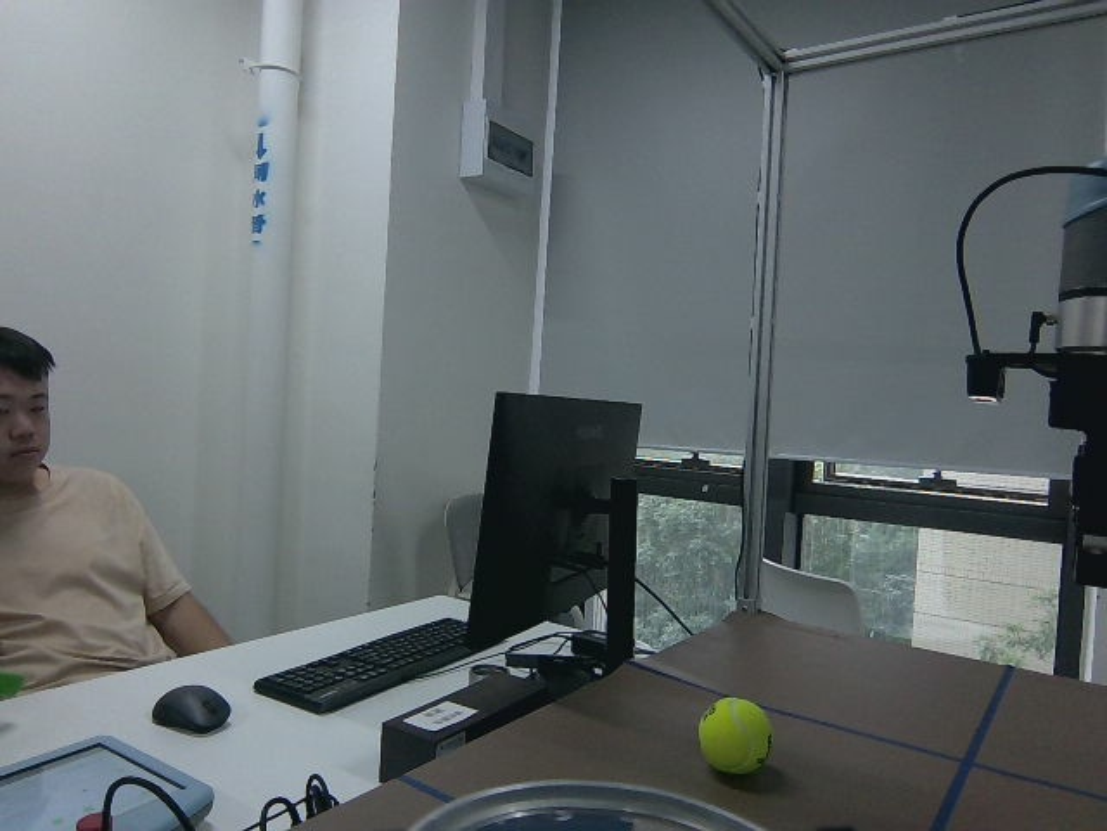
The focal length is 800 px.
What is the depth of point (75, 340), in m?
2.046
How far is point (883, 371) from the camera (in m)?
2.314
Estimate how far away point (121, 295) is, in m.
2.135
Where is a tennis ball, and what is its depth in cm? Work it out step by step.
Pixel: (735, 731)
Edge pixels: (699, 735), (772, 735)
Size in the image = 772 - 699 = 73 px
True size ≈ 6.7 cm
Distance = focal length · true size / size in the image = 800 · 6.7 / 73 = 73.4 cm
